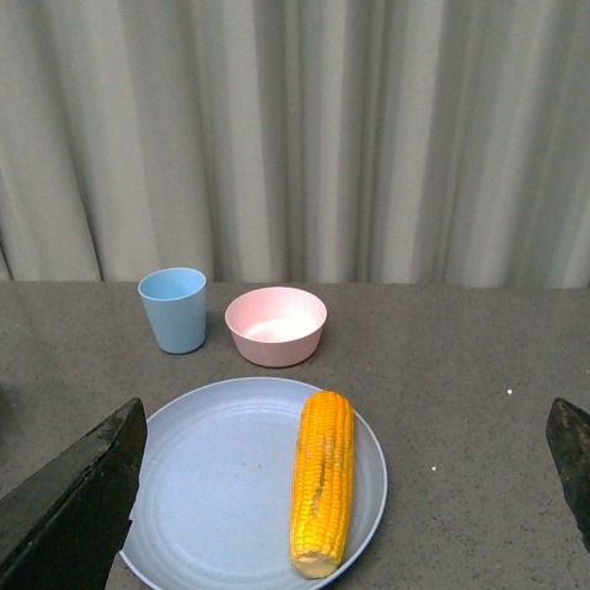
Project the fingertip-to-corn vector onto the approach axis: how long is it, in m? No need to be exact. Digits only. 0.16
